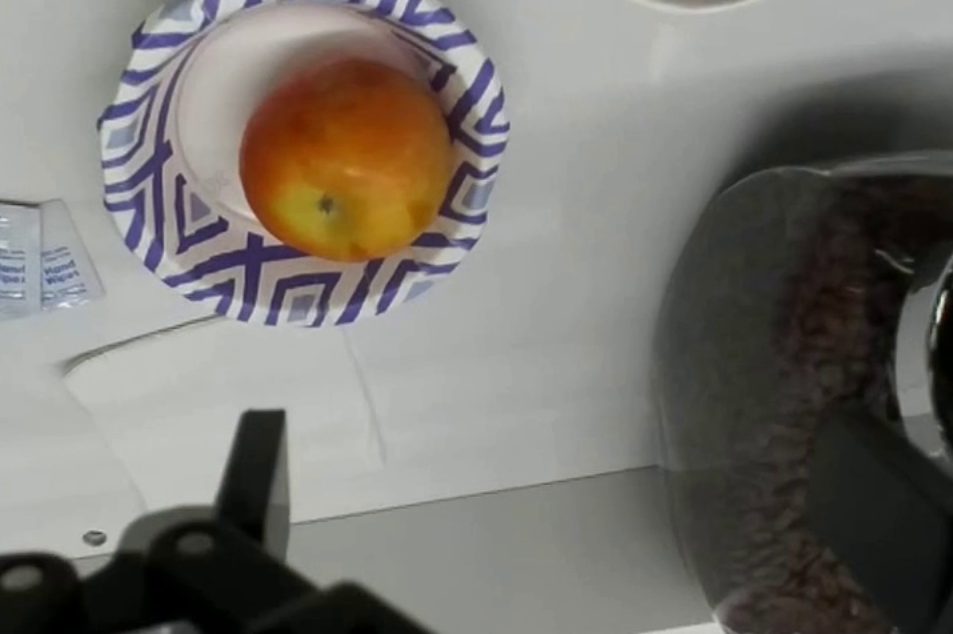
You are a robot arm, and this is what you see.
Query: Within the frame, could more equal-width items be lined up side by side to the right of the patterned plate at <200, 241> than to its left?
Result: yes
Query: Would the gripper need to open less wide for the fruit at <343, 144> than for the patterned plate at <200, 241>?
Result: yes
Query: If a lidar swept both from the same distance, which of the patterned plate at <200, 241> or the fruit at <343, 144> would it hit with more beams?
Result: the patterned plate
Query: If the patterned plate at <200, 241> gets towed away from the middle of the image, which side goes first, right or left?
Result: left
